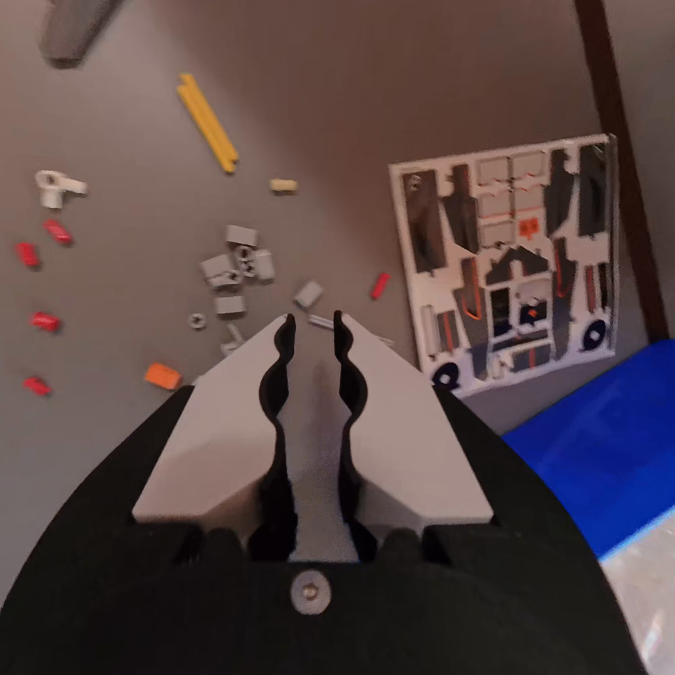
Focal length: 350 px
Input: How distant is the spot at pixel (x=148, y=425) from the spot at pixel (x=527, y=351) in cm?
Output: I'd say 24.9 centimetres.
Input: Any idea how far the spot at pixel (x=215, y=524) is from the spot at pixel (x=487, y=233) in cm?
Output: 22.7 centimetres or so.
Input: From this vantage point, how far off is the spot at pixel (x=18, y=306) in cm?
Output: Roughly 15.7 centimetres from the viewpoint.
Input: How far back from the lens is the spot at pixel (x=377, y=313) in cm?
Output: It's 21.6 centimetres away.
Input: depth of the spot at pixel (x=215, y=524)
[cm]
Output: Approximately 6.1 centimetres.
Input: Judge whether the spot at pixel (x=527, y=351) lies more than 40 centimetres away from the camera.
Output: No.
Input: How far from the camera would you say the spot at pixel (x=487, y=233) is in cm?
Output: About 23.0 centimetres from the camera.
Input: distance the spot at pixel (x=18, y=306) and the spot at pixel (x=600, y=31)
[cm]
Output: Looks like 36.0 centimetres.
